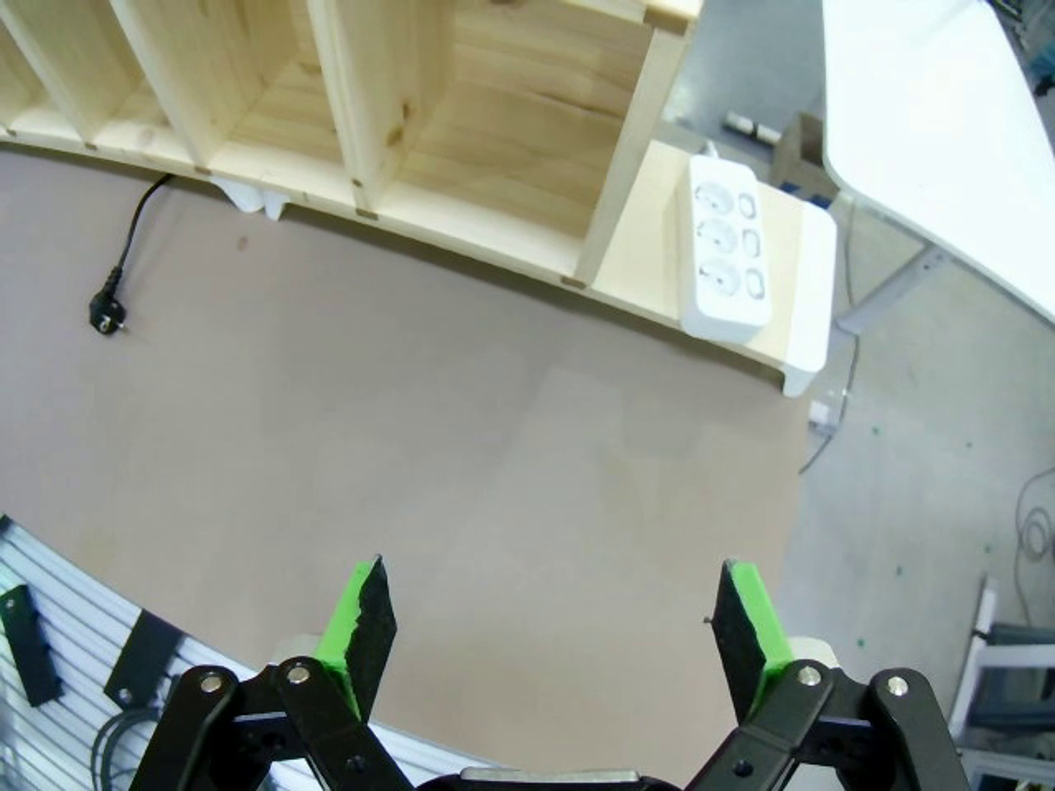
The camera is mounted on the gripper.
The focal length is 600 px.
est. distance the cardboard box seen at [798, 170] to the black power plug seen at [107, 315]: 175.8 cm
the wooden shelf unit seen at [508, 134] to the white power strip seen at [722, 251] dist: 22.7 cm
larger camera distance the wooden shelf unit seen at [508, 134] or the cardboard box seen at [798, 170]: the cardboard box
